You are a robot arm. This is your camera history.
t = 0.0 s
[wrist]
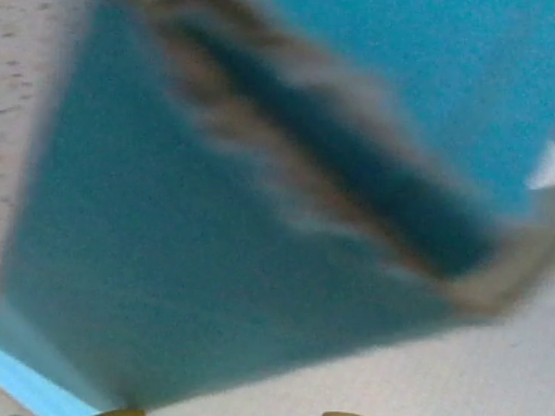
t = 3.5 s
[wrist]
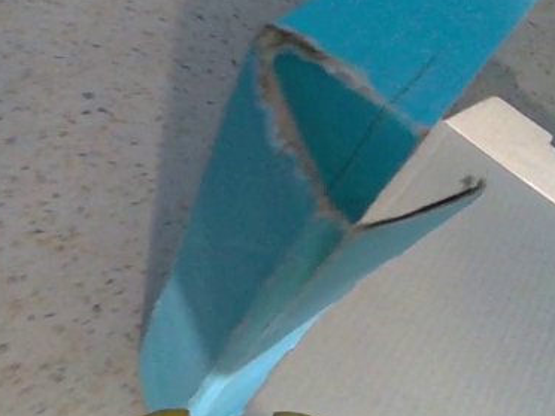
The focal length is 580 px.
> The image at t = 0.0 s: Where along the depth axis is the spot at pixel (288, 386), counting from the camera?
about 6.6 inches
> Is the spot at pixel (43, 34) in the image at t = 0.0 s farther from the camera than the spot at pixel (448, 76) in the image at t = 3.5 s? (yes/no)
yes
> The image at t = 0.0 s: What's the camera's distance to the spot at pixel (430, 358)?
about 7.7 inches
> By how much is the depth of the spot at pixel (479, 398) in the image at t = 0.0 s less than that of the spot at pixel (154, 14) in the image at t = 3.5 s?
2.9 inches
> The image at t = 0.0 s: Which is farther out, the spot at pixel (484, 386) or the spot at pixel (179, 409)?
the spot at pixel (484, 386)
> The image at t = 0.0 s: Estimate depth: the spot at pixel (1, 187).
about 6.0 inches
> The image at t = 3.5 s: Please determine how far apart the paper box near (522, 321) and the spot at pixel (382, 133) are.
about 7.7 inches
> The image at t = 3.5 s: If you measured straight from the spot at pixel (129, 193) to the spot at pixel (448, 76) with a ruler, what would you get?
about 6.0 inches
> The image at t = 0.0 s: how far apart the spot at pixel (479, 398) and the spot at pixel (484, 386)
about 0.2 inches
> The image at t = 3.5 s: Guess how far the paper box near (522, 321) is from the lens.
about 9.6 inches
